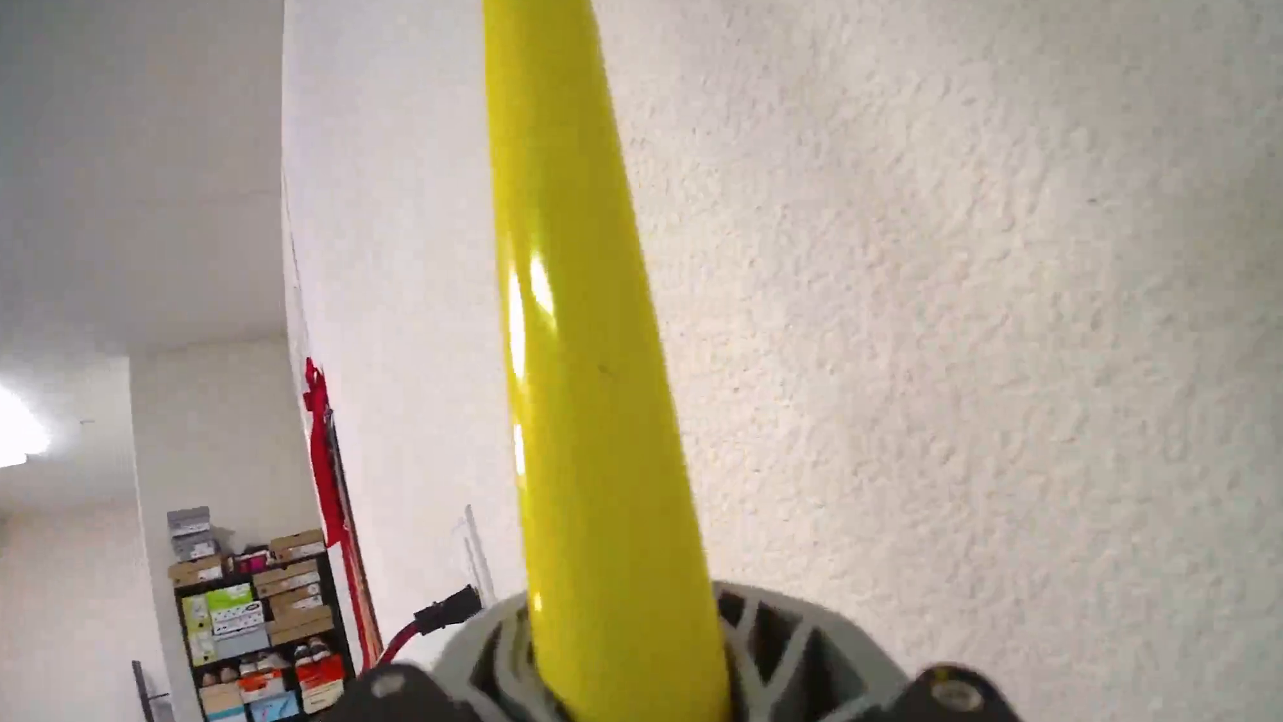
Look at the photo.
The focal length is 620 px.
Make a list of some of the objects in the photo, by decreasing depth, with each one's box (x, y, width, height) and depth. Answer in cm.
1. cardboard shoe box: [269, 529, 57, 34], 291.6 cm
2. cardboard shoe box: [253, 558, 66, 40], 273.5 cm
3. cardboard shoe box: [269, 584, 56, 37], 272.8 cm
4. cardboard shoe box: [267, 606, 67, 40], 272.7 cm
5. cardboard shoe box: [296, 655, 49, 59], 267.6 cm
6. cardboard shoe box: [168, 553, 56, 35], 266.1 cm
7. cardboard shoe box: [213, 624, 58, 36], 262.3 cm
8. cardboard shoe box: [238, 669, 49, 34], 255.7 cm

